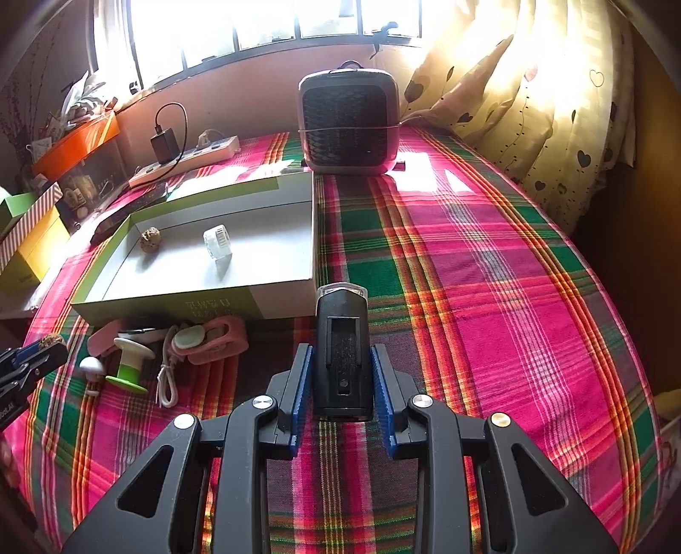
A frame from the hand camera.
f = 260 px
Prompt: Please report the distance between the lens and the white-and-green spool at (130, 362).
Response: 12.7 centimeters

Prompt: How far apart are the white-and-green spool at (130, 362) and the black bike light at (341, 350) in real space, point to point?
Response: 14.2 centimeters

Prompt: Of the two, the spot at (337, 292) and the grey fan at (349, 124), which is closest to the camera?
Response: the spot at (337, 292)

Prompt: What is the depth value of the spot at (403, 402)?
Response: 7.6 centimeters

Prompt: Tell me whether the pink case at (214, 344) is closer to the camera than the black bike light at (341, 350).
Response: nope

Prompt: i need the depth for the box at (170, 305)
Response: 15.0 centimeters

